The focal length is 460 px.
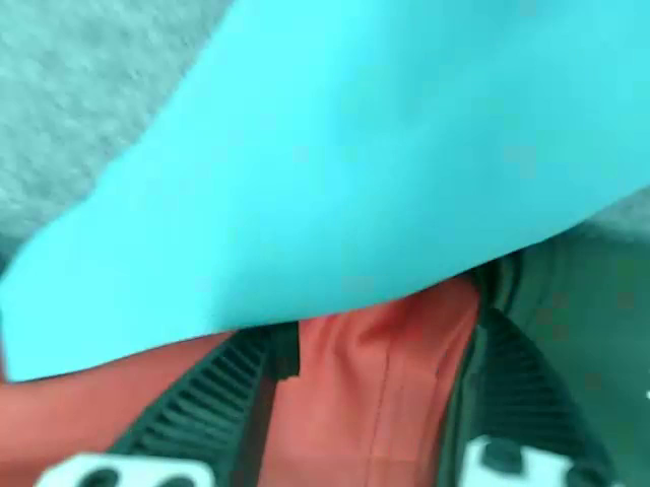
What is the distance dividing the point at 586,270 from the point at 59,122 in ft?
0.599

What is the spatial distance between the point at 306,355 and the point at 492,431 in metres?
0.085

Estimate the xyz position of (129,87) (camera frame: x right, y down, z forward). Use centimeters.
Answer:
(-6.5, -5.2, 15.4)

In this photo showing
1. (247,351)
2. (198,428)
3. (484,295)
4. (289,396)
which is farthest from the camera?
(289,396)

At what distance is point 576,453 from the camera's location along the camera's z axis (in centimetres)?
7.9

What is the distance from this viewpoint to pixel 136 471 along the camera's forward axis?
0.074 m

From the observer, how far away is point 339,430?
0.167 metres

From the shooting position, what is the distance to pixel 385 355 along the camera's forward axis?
160 mm

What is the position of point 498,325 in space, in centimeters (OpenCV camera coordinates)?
(4.6, 2.1, 12.1)

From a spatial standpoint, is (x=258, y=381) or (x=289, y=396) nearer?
(x=258, y=381)

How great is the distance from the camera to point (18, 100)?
15.5 cm

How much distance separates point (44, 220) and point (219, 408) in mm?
111

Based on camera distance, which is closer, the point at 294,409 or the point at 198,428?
the point at 198,428

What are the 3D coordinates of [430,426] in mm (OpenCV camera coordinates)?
(37, 64, 161)

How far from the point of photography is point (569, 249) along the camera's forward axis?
0.150 m

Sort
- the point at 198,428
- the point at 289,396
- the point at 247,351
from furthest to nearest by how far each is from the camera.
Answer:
the point at 289,396, the point at 247,351, the point at 198,428

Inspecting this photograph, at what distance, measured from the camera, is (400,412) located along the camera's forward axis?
162 mm

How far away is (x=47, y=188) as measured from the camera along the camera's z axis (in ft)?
0.523

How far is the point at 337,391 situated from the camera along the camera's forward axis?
0.165 m

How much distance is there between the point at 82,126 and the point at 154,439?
0.382 feet

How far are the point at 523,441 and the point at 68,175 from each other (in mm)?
157

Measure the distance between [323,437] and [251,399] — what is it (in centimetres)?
8.3
